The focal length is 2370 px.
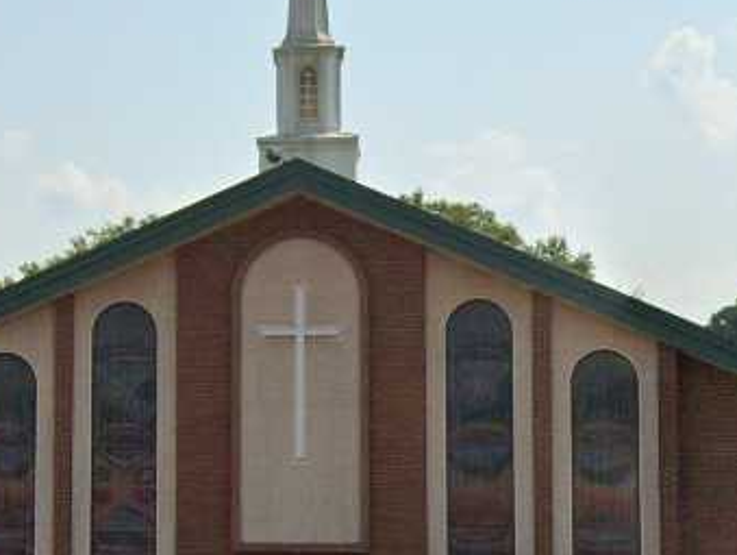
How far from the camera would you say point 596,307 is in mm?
31242

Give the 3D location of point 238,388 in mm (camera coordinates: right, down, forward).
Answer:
(-1750, 1487, 31813)

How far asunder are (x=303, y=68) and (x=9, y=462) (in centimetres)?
4326

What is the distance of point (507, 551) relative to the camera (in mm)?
31467

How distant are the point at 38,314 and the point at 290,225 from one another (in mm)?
3646

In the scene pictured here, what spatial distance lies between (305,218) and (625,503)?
225 inches

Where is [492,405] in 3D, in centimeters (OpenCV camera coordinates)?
(165, 170, 3160)

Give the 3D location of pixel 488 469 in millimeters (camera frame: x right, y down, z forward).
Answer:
(1587, 2540, 31592)

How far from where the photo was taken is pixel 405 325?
31.8 m

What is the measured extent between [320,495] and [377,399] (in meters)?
1.48

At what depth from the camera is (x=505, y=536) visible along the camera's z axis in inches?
1240

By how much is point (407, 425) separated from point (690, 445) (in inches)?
148

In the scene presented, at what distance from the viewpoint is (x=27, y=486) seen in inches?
1266

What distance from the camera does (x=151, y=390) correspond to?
32.1 metres

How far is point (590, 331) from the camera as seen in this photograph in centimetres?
3161

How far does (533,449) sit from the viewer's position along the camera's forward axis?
31.5 m

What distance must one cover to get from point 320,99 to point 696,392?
44.1 meters

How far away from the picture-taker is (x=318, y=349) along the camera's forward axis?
104ft
